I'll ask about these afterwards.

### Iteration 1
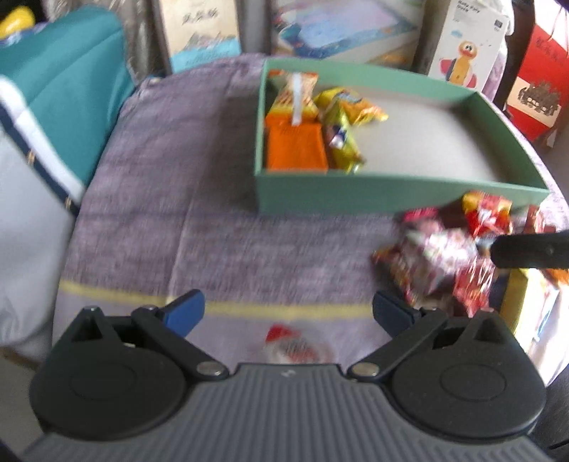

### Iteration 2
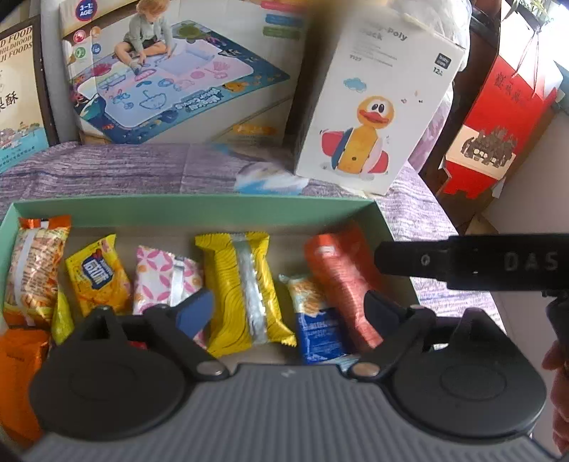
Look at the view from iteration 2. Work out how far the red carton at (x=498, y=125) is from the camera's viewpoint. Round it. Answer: 57 cm.
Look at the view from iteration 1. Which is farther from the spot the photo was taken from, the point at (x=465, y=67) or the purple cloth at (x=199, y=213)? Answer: The point at (x=465, y=67).
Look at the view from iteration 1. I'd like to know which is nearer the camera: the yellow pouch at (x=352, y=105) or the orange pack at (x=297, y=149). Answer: The orange pack.
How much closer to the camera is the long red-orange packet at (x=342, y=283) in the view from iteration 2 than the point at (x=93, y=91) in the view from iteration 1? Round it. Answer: 7 cm.
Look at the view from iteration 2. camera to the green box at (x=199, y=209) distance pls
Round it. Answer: 22 cm.
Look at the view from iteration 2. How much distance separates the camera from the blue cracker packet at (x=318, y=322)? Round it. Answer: 20 cm.
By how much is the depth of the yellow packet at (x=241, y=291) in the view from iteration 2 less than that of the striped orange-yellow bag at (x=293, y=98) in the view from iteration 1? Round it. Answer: 9 cm.
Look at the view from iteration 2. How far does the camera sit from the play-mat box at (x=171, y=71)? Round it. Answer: 25 cm.
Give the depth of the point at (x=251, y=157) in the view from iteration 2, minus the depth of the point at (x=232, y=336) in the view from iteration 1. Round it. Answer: 16 cm.
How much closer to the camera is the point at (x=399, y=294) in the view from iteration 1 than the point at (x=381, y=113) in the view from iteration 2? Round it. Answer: 6 cm.
